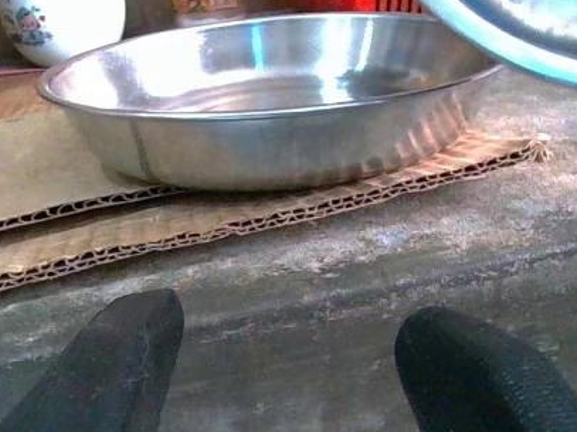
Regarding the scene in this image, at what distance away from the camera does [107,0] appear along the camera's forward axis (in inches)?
20.80

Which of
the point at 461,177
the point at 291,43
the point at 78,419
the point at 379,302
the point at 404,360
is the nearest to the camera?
the point at 78,419

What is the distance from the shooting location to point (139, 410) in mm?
69

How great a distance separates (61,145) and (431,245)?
175mm

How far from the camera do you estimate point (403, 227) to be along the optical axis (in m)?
0.183

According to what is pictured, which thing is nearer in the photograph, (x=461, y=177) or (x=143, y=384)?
(x=143, y=384)

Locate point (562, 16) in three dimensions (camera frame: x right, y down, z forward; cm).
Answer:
(8.0, -5.9, 17.8)

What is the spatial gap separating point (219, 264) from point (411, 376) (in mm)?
85

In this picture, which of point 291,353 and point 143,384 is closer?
point 143,384

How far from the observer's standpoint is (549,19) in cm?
17.8

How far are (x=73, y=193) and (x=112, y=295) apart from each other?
0.062m

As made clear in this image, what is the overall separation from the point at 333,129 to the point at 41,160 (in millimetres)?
143

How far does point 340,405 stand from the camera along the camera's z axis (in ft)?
0.566

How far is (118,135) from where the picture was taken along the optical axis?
18.4 cm

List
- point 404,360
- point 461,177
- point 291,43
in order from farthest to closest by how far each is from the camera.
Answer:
point 291,43
point 461,177
point 404,360

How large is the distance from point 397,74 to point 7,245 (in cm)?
18.8

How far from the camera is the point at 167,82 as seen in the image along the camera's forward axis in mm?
292

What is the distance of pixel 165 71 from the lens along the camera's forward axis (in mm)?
292

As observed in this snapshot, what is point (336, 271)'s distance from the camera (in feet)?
0.542

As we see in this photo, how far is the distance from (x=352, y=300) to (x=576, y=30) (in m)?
0.105

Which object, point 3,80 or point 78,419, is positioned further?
point 3,80

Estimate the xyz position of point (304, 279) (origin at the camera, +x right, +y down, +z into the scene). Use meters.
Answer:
(0.004, 0.018, 0.163)

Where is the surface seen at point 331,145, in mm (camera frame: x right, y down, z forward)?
(12, -20, 172)
